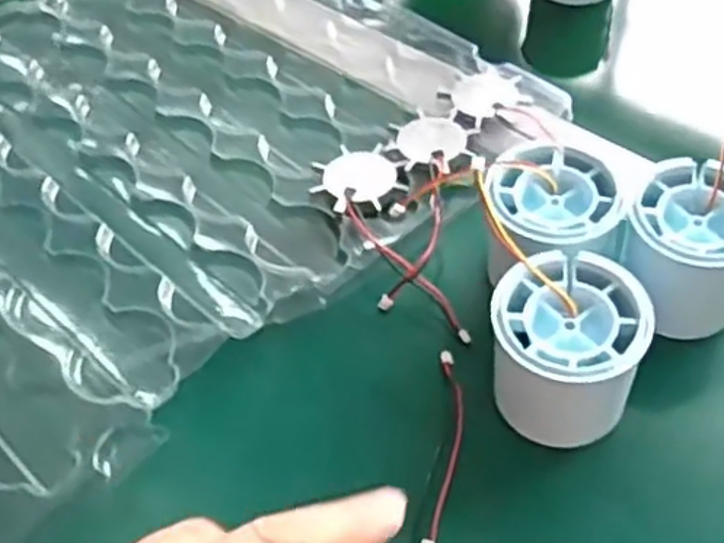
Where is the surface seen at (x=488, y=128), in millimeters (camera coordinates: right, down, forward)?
(61, -69, 420)

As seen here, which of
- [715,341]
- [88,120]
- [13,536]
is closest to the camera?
[13,536]

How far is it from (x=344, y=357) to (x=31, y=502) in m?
0.13

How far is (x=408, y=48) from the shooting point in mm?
475

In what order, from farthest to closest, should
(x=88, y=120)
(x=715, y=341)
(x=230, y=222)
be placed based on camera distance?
(x=88, y=120), (x=230, y=222), (x=715, y=341)

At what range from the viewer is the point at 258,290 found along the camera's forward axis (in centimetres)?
36.2

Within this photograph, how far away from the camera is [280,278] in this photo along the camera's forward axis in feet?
1.20

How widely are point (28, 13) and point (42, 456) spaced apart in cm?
29.4

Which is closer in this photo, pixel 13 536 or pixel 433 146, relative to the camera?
pixel 13 536

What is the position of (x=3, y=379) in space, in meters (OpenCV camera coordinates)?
(-0.138, 0.041, 0.356)

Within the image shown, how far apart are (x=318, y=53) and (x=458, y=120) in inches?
3.96

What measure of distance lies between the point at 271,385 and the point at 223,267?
0.177ft

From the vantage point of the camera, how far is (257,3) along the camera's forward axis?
1.680 ft

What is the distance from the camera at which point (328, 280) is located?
0.37 meters

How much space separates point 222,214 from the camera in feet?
1.31

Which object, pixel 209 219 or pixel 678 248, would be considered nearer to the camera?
pixel 678 248

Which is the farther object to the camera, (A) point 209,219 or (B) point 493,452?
(A) point 209,219

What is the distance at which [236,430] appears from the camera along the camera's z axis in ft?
1.17

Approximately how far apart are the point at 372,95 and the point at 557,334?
0.644 ft

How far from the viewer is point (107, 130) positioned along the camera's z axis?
44.4 centimetres

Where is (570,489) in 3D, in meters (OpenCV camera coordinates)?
(0.078, 0.082, 0.326)

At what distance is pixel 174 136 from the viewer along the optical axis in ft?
1.43

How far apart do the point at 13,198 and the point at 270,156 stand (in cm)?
11.5
